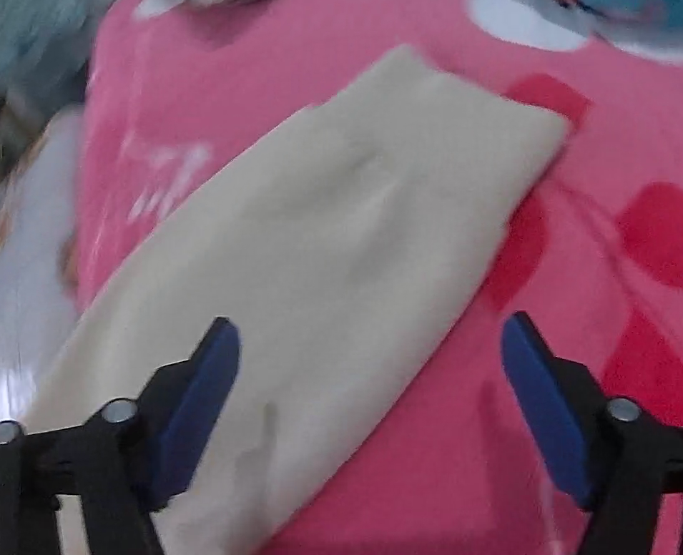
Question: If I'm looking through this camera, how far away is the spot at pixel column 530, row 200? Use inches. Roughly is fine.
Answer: 7

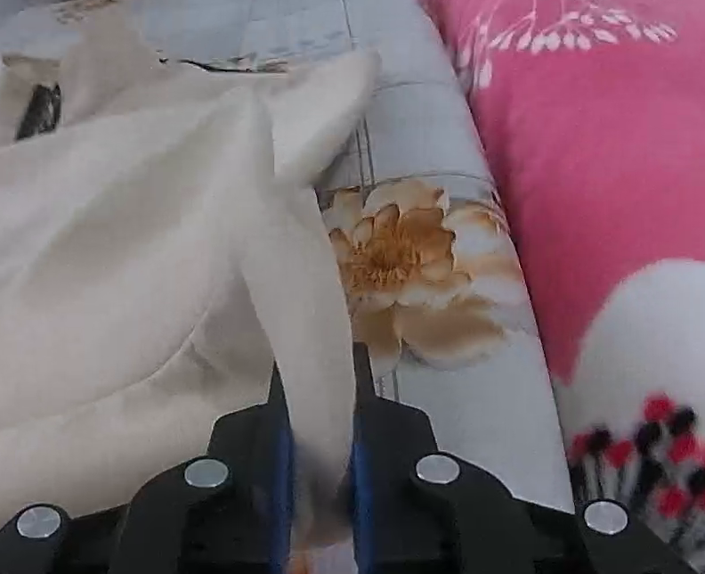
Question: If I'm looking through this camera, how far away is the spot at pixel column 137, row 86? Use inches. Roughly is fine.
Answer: 14

